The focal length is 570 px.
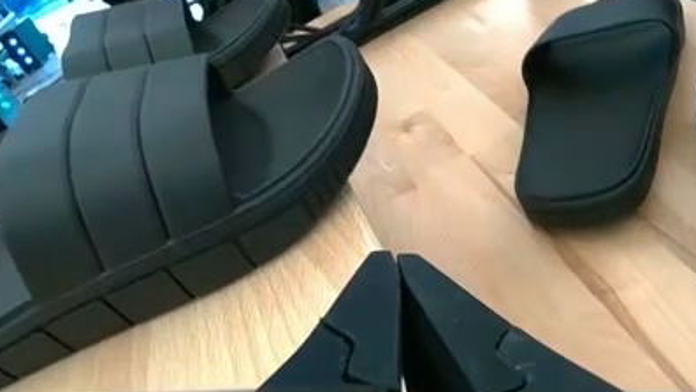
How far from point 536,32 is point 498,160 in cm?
18.8

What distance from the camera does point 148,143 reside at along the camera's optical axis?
0.192 metres

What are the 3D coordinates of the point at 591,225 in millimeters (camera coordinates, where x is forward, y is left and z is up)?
(344, -147, -18)

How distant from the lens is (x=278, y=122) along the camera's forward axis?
23.2cm

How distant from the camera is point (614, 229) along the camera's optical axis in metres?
0.335

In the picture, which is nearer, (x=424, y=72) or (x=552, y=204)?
(x=552, y=204)

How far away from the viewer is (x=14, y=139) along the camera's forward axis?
20.1cm

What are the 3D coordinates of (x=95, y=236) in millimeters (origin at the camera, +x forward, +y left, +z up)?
(189, 84, -13)

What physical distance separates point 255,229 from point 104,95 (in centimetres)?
8.3

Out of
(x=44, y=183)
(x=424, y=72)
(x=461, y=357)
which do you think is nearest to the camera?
(x=461, y=357)

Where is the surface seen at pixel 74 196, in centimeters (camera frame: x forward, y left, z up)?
(18.7, 9.0, 0.0)

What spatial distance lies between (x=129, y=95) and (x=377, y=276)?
158 millimetres

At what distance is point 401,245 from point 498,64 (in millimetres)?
226

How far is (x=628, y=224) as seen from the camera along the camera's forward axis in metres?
0.334

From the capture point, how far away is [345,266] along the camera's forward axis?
190mm

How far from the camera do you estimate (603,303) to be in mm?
304

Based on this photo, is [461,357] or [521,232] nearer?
[461,357]

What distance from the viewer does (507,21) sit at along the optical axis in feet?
1.913

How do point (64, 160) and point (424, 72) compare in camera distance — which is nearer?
point (64, 160)

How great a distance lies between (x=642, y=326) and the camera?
0.936 feet

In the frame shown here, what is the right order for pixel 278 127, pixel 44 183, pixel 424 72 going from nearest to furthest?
1. pixel 44 183
2. pixel 278 127
3. pixel 424 72

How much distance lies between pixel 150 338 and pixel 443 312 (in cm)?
15.4

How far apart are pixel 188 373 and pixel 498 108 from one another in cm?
36.4
